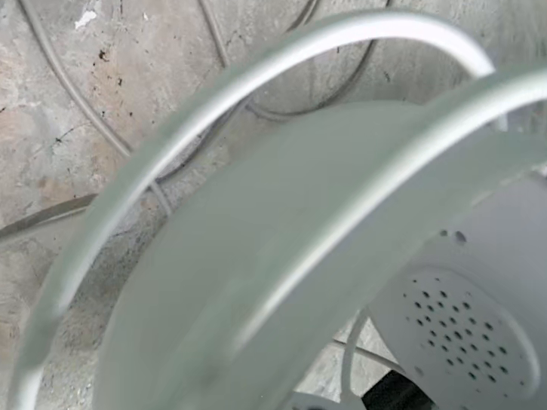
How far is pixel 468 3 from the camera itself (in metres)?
0.46

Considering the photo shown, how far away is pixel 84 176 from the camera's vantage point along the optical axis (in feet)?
0.68

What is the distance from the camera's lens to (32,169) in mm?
188

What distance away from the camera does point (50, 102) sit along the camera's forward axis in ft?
0.62

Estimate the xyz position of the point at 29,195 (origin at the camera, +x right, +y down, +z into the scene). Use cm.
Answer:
(-9.8, -0.2, 19.0)

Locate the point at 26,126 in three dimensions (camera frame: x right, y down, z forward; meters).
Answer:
(-0.096, -0.028, 0.183)

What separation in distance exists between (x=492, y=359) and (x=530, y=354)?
13mm

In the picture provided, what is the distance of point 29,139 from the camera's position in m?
0.18

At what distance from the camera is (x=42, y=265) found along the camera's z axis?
20.0 centimetres

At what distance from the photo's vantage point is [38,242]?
0.20 meters

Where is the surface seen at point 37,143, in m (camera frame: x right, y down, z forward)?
(-0.094, -0.022, 0.188)

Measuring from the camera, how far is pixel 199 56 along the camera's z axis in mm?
248

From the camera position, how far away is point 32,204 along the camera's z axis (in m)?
0.19
